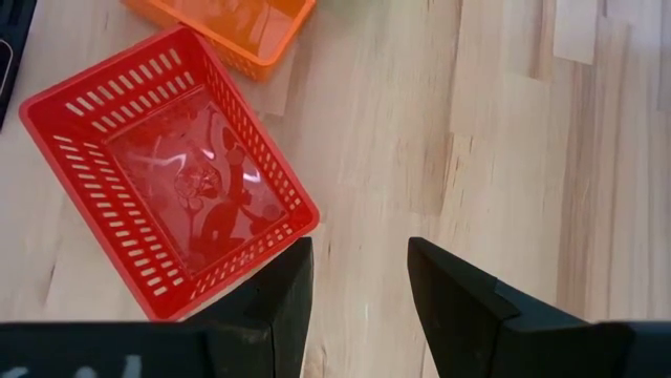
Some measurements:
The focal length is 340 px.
Right now, the orange basket at (250, 27) is 23.0 cm from the gripper tips.
The forward distance from the fingertips along the tool axis to the red basket at (171, 167) is 14.0 cm.
With the gripper as reference, the red basket at (171, 167) sits to the left.
